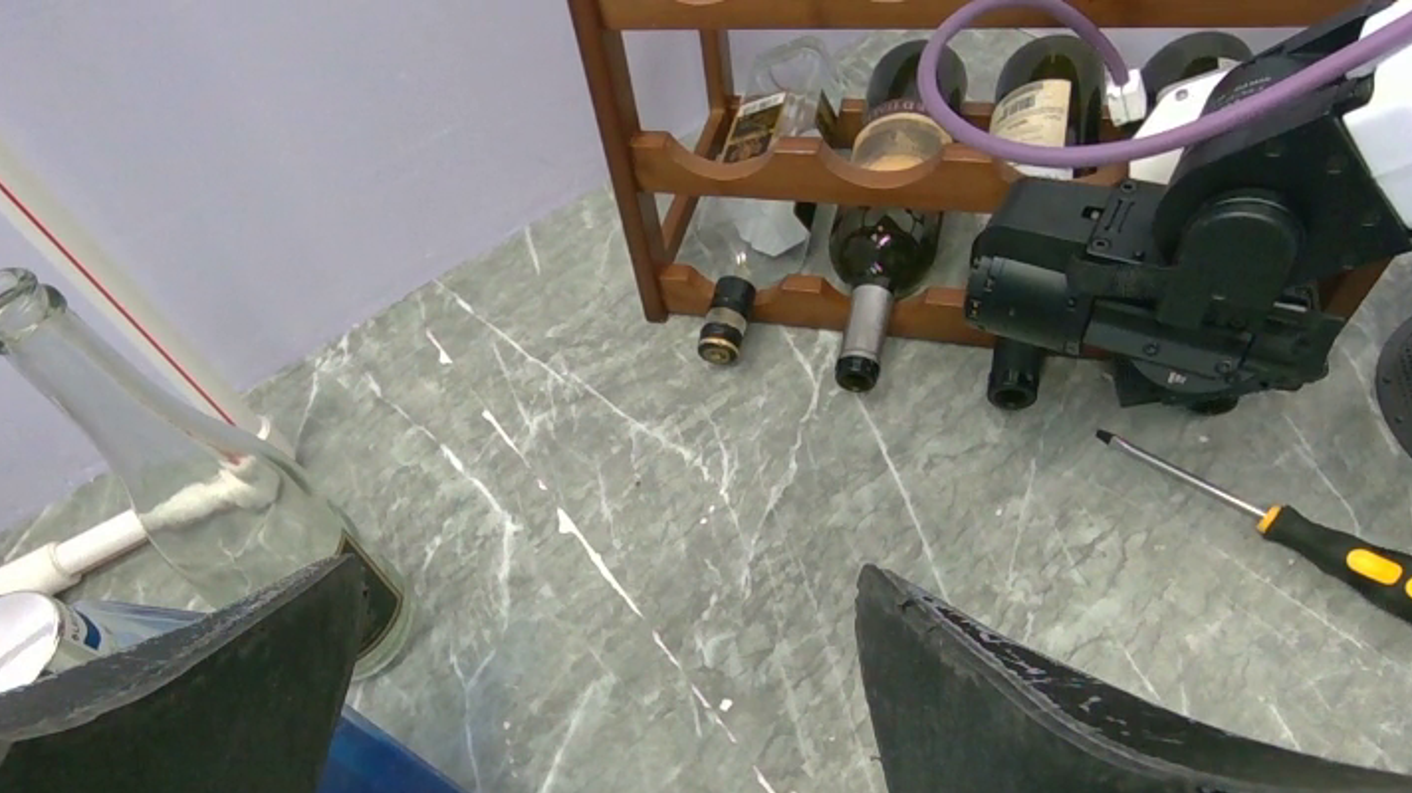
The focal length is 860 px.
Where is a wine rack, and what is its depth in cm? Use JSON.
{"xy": [800, 173], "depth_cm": 51.3}
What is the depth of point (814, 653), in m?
0.490
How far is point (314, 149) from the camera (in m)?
0.616
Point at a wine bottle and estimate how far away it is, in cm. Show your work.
Position in the image: (1050, 88)
Endpoints: (999, 84), (1103, 96)
Apparent size = √((1103 − 999)² + (96 − 84)²) = 105 px
Real size ≈ 7.2 cm
Depth = focal length × real size ÷ apparent size = 860 × 7.2 ÷ 105 = 59.0 cm
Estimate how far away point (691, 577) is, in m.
0.531
